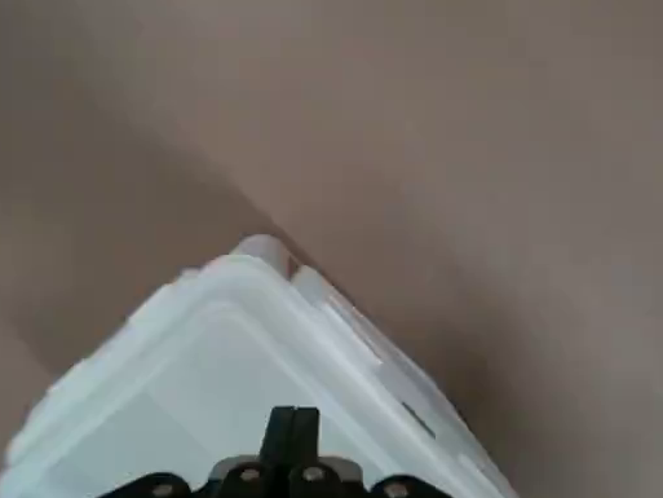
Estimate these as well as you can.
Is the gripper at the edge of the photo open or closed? The gripper appears to be closed.
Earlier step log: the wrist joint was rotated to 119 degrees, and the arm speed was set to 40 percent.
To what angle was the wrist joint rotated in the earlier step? The wrist joint was rotated to 119 degrees.
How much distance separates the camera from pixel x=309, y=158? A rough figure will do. Approximately 30 centimetres
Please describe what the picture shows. The picture shows a black gripper in front of a translucent white plastic container resting on a plain brownish surface.
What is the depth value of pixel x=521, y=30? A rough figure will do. Approximately 29 centimetres
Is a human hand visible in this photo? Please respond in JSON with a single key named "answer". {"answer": "no"}
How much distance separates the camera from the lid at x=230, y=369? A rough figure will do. Approximately 19 centimetres
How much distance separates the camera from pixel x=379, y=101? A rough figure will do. Approximately 29 centimetres
